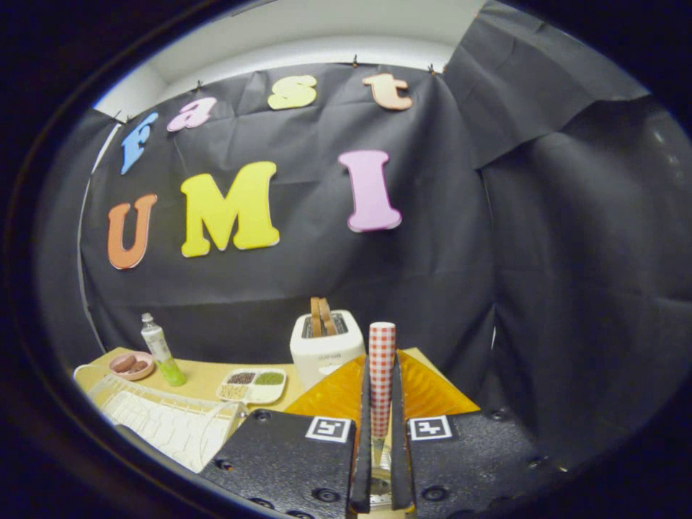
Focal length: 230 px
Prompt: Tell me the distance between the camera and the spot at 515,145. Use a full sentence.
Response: From the viewpoint of this photo, the spot at 515,145 is 478 mm away.

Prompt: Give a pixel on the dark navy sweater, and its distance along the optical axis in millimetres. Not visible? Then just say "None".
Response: None

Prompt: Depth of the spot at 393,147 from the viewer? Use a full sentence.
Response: Along the camera's viewing axis, the spot at 393,147 is 692 mm out.

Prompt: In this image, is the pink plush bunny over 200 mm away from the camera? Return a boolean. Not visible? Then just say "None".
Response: None

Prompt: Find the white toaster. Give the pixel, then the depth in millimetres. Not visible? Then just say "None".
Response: 326,347, 313 mm

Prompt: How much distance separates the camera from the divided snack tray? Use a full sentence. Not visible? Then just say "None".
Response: In camera coordinates, the divided snack tray has a depth of 412 mm.

